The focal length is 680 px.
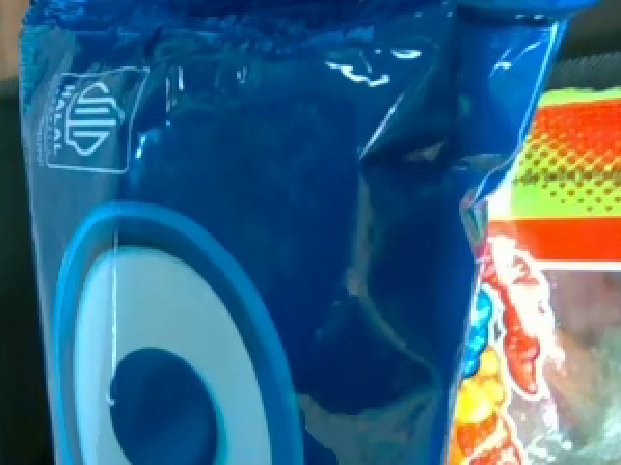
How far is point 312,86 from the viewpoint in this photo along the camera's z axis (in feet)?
0.196

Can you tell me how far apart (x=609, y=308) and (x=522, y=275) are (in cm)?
1.6

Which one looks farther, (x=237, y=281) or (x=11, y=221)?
(x=11, y=221)

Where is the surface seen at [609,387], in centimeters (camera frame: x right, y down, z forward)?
(5.4, 2.8, 13.0)

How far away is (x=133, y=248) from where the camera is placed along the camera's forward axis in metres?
0.061

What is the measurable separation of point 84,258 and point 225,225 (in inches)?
0.55

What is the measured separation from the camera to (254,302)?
0.198 feet

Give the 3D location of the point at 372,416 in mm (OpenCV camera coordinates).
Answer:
(5, 16, 61)

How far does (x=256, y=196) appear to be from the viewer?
0.196 ft

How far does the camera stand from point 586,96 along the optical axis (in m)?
0.130

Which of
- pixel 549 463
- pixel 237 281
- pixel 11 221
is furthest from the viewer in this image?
pixel 549 463

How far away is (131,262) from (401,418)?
1.10 inches

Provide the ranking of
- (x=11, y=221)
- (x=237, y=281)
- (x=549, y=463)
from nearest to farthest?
(x=237, y=281), (x=11, y=221), (x=549, y=463)

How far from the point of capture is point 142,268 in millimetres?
61

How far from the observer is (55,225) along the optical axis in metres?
0.062

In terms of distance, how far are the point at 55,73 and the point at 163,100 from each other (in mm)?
12

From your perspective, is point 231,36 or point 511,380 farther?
point 511,380

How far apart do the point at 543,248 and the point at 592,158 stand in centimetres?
1.8

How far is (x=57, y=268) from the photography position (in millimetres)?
62

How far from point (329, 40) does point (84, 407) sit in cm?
4.1

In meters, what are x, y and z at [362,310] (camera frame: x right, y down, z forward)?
(0.004, 0.007, 0.061)

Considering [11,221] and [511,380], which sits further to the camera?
[511,380]

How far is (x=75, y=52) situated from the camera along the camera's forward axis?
0.201 ft
